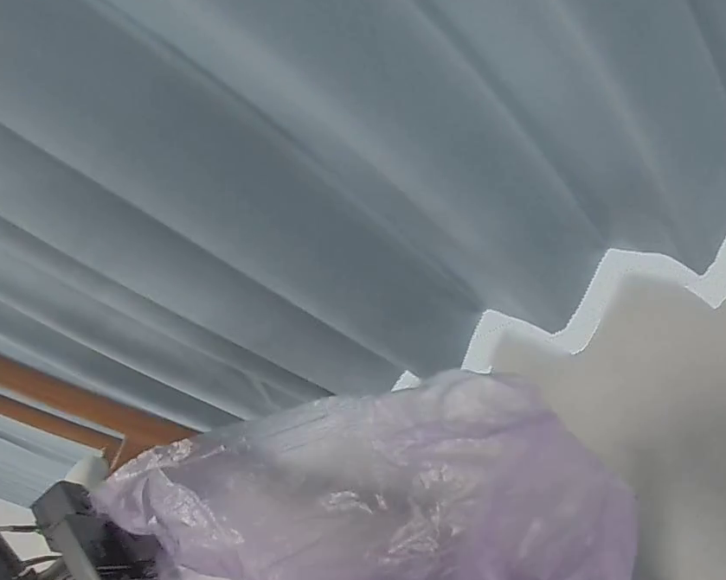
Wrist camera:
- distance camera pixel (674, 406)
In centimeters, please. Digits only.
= 36.9
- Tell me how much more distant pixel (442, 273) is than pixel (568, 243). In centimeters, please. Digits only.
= 12.1
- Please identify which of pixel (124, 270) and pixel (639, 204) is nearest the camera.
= pixel (639, 204)
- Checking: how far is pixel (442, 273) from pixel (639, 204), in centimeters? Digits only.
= 27.0
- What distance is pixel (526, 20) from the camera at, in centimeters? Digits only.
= 32.6
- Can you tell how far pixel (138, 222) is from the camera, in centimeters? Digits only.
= 57.7
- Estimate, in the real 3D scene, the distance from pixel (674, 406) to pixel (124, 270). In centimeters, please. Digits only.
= 67.8
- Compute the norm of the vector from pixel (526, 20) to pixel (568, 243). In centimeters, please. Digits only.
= 25.5
